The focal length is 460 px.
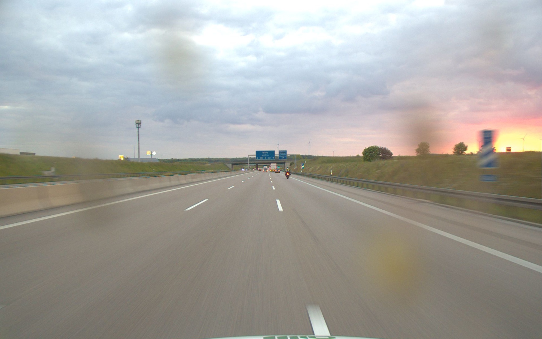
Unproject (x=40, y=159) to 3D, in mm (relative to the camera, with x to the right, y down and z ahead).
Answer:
(-33920, -966, 65779)

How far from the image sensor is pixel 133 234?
1056 centimetres

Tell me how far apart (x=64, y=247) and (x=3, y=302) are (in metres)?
3.79

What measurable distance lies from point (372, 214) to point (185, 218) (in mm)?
6400

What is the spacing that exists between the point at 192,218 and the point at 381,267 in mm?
8146

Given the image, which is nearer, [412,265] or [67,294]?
[67,294]

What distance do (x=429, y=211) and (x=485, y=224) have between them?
415cm

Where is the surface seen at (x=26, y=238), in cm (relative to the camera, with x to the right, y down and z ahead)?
(-539, 147, 989)

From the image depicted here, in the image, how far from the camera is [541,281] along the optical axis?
6.43 meters

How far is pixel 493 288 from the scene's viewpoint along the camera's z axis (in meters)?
6.02

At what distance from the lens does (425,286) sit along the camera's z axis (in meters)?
6.10

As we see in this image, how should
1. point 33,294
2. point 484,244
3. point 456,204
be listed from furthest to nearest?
point 456,204
point 484,244
point 33,294

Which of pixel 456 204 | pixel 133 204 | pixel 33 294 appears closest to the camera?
pixel 33 294

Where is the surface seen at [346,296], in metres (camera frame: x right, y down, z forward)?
(0.86, 1.50, 5.55)

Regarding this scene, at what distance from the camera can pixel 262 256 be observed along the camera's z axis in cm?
804

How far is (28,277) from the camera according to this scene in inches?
251

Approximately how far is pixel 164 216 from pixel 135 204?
17.4ft

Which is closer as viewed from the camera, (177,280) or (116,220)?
(177,280)

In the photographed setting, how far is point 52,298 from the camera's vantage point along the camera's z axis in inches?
214

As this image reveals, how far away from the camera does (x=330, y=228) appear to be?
39.0ft

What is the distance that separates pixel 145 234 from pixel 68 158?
247ft

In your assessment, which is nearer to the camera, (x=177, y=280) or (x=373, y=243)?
(x=177, y=280)

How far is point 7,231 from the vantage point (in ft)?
35.3
